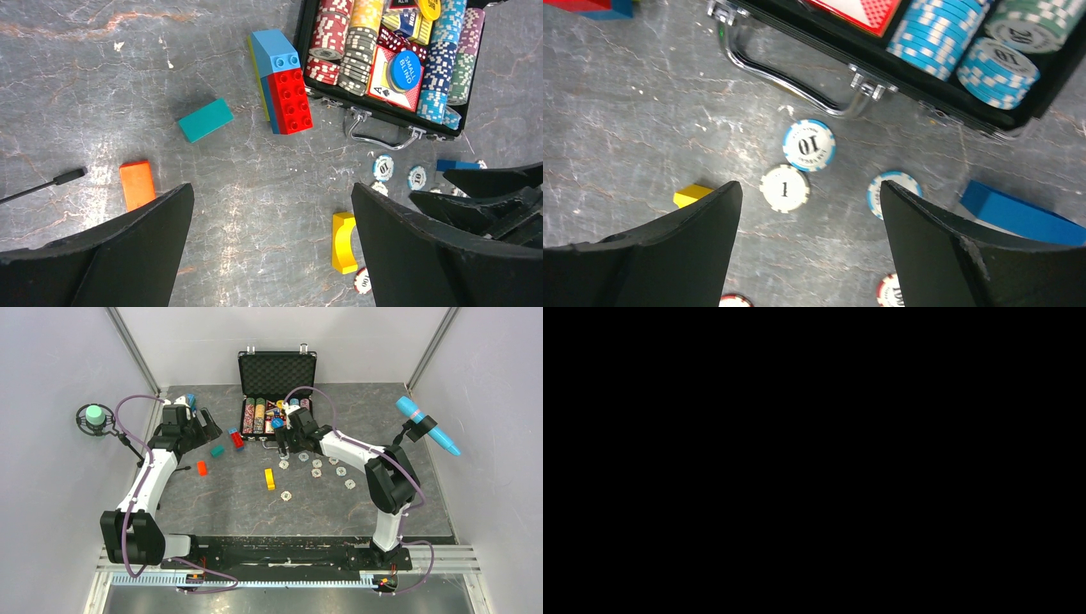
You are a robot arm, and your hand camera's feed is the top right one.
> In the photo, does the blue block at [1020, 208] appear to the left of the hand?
nope
